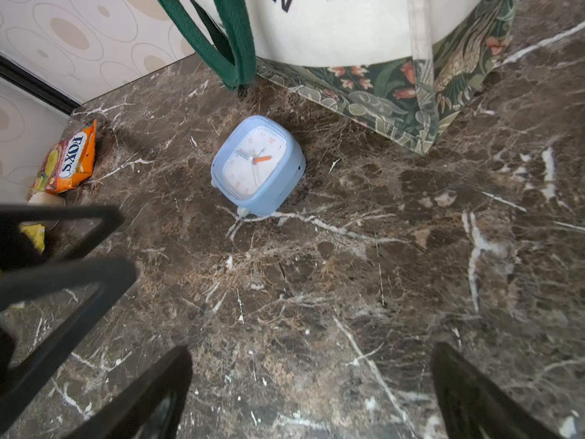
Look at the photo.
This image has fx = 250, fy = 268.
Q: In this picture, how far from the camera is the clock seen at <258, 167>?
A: 26.3 cm.
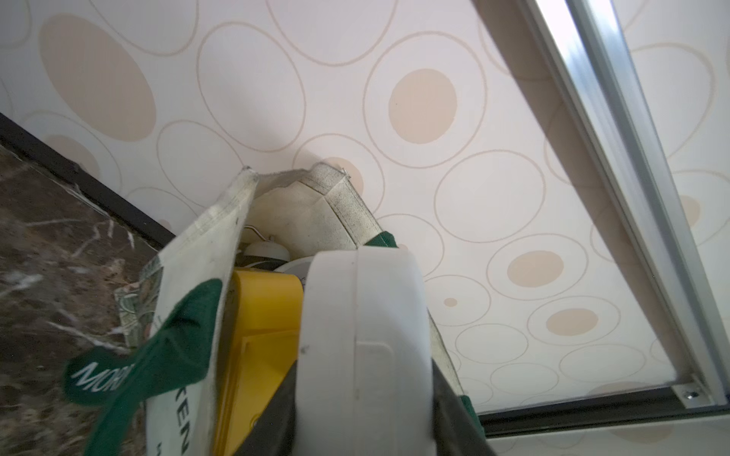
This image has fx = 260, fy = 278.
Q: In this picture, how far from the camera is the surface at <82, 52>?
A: 23.6 cm.
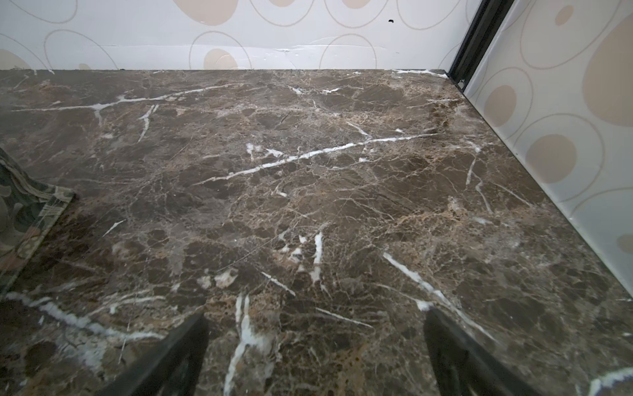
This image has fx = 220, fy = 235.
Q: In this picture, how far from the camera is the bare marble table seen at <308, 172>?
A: 22.9 cm.
